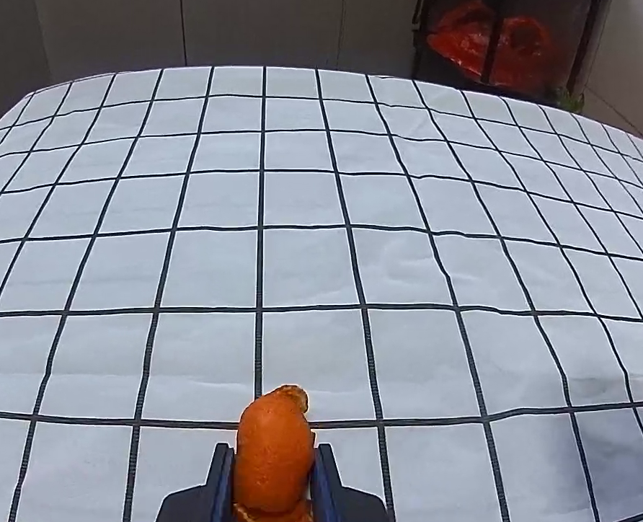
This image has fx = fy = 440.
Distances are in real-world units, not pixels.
Determine the distance from point (321, 452) to point (393, 204).

0.140 m

What's the distance to point (275, 210) from the camera position?

0.206 m

Less than 0.15 m between the lens and point (96, 165)? (Y/N)

N

Depth to point (442, 185), please.

0.237 m

Which one is deeper in the image, point (399, 387) or point (393, 204)?

Point (393, 204)

Does point (204, 394) lie beyond 0.09 m of the camera? (Y/N)

Y

